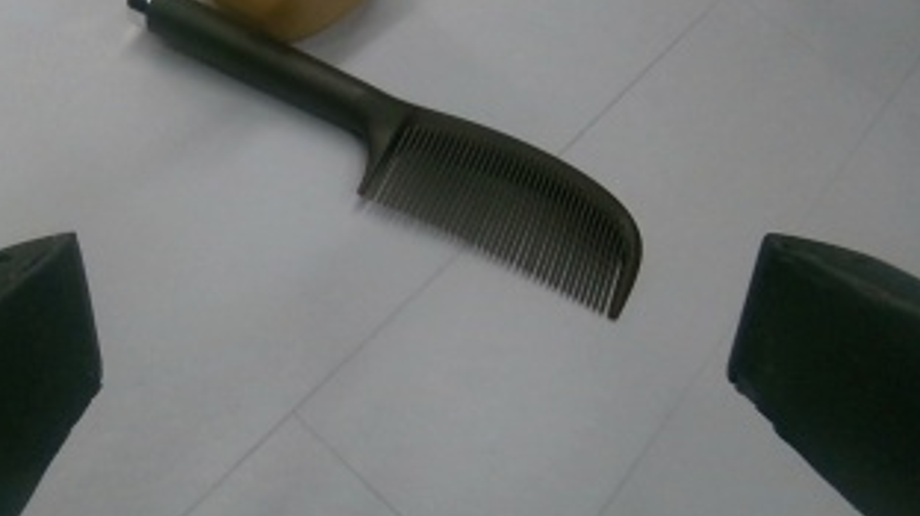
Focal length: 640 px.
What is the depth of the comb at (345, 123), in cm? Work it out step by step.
Actual size ≈ 20.8 cm
Edge pixels: (147, 27), (638, 265)
Size in the image = √((638 - 147)² + (265 - 27)²) = 546 px
Distance from the camera = focal length · actual size / size in the image = 640 · 20.8 / 546 = 24.4 cm
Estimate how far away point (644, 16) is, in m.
0.302
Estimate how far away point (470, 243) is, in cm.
23.8
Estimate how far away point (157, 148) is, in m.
0.236
